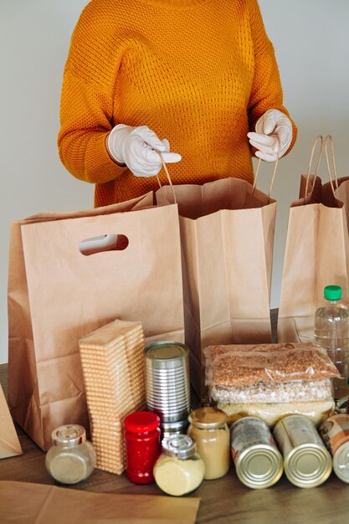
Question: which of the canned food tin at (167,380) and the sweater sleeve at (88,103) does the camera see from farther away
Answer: It's the sweater sleeve.

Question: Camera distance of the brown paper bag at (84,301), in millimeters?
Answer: 1610 mm, roughly.

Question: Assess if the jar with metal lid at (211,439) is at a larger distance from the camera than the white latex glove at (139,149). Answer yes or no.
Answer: No.

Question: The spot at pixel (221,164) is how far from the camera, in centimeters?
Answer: Close to 214.8 cm.

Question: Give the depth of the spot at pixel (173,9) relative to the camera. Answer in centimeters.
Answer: 205.2 cm or so.

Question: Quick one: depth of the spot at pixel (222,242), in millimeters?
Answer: Depth: 1735 mm.

